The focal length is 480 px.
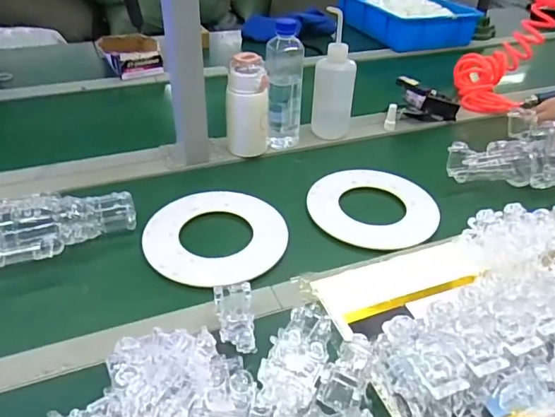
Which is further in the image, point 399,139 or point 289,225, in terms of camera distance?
point 399,139

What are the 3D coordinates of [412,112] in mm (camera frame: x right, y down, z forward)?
(276, -198, 977)

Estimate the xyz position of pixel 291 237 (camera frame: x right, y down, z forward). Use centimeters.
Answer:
(1.9, 4.1, 65.9)

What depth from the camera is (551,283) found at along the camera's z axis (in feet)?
1.585

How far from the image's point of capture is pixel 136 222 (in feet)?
2.176

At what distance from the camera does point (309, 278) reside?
0.596m

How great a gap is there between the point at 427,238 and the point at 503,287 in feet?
0.605

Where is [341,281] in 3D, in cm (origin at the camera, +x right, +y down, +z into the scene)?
(8.0, 9.1, 59.3)

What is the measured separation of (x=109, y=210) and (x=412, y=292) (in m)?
0.407

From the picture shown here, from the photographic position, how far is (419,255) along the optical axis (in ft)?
2.021

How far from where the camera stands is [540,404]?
17.11 inches

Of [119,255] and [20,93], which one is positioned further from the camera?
[20,93]

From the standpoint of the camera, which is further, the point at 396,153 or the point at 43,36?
the point at 43,36

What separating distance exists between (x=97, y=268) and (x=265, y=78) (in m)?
0.391

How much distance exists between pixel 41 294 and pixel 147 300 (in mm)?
126

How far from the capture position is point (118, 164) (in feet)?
2.618

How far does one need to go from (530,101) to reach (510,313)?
75.5 cm

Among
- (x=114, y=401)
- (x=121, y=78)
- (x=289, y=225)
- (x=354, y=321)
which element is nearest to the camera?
(x=114, y=401)

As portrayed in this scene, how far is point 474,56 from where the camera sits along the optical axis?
1091mm

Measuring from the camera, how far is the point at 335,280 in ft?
1.952

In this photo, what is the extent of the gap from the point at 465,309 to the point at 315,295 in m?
0.172

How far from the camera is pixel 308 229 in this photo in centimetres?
67.8

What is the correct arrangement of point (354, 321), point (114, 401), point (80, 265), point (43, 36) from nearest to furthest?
point (114, 401)
point (354, 321)
point (80, 265)
point (43, 36)
